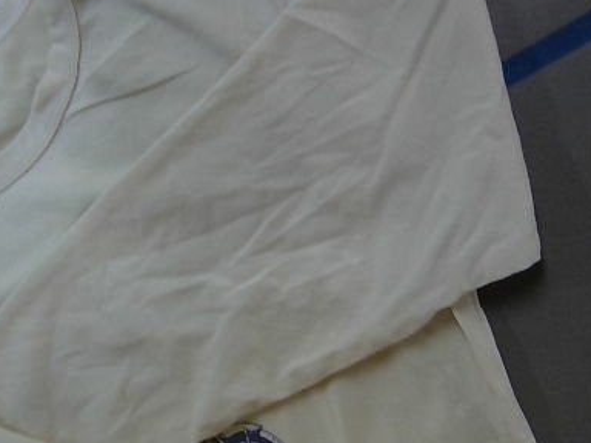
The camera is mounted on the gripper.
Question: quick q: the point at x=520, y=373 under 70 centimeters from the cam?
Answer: yes

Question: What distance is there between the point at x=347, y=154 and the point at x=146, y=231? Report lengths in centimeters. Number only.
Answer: 10.4

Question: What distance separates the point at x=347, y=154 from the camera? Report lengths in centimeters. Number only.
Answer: 30.3

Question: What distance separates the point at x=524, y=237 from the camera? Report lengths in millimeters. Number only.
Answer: 277

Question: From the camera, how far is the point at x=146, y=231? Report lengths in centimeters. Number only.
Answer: 33.6

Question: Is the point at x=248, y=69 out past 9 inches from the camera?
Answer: yes

